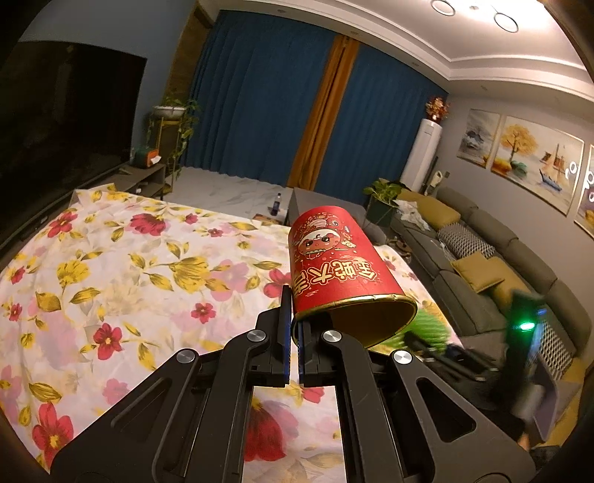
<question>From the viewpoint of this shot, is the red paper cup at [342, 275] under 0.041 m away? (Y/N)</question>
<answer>N</answer>
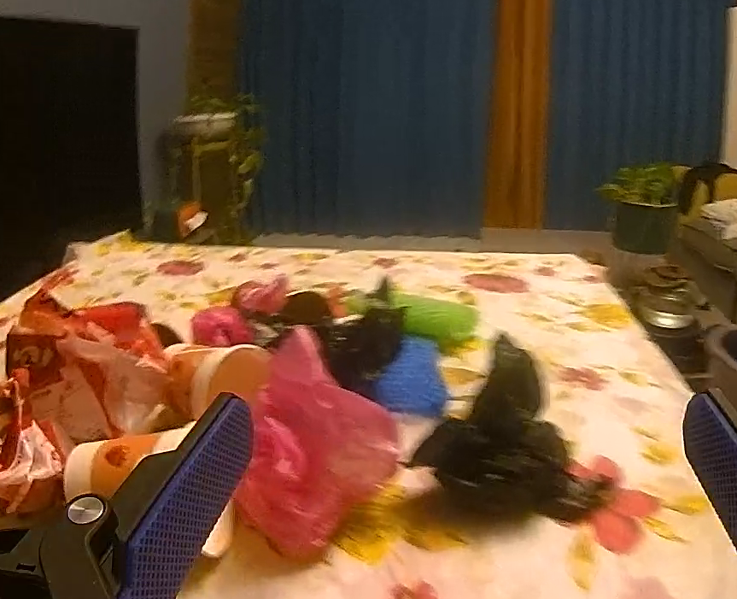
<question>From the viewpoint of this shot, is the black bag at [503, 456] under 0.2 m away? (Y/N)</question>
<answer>N</answer>
